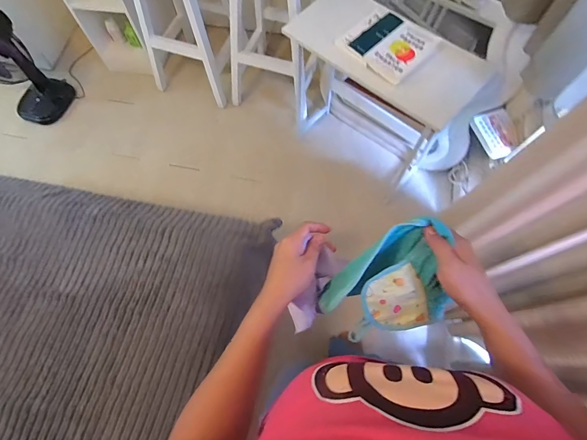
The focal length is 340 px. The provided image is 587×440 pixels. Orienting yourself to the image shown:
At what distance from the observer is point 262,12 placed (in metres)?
1.511

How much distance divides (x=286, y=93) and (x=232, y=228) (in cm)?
101.9

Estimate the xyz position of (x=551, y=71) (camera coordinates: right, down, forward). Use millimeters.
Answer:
(583, -338, 817)

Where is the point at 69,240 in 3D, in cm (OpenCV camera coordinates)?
(-53.2, 4.7, 78.9)

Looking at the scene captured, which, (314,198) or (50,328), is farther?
(314,198)

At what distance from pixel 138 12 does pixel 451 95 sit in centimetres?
121.4

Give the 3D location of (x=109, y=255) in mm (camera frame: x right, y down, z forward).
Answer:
(-425, 82, 770)

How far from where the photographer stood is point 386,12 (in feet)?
3.472

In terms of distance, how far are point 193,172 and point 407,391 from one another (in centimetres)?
142.3

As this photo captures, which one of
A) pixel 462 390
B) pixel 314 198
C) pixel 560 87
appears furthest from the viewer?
pixel 314 198

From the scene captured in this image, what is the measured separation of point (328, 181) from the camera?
56.77 inches

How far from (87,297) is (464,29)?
1929mm

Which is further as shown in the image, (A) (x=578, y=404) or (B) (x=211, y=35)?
(B) (x=211, y=35)

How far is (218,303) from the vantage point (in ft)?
2.446

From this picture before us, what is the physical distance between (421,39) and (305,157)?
638mm

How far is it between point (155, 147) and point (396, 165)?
1.098 meters

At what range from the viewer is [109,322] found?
71.6 centimetres

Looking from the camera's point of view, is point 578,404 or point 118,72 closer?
point 578,404

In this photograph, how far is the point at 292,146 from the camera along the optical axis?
1529 mm

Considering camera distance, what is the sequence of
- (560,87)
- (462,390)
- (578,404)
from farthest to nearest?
(560,87), (578,404), (462,390)

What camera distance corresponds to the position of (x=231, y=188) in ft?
5.100

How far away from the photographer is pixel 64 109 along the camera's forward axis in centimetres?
164.5

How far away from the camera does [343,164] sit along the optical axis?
141.3 cm
